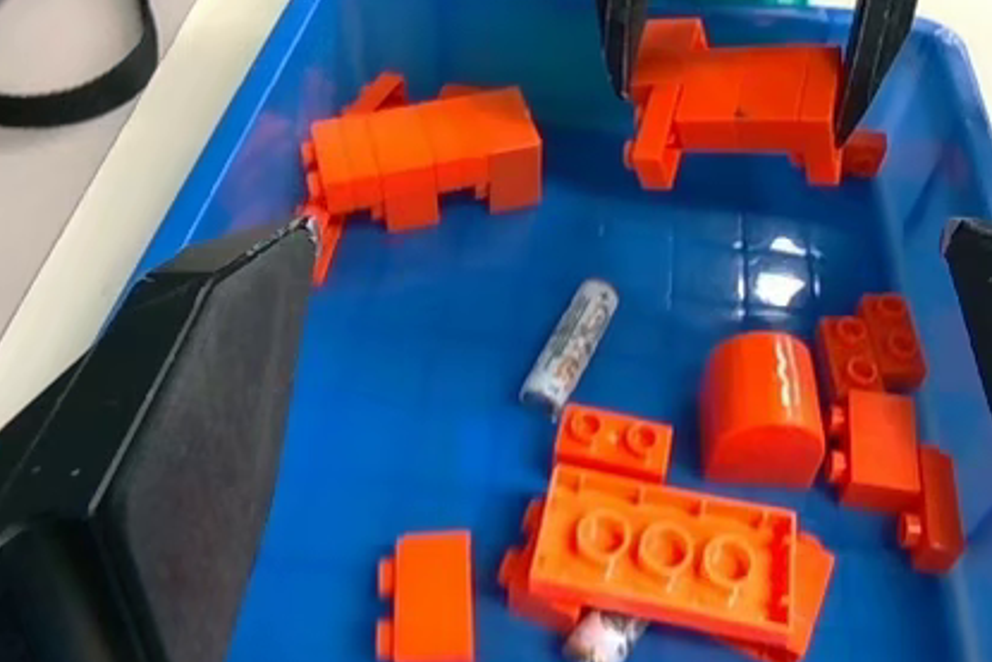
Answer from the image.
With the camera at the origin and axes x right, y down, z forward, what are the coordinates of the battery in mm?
(-2, 49, 261)
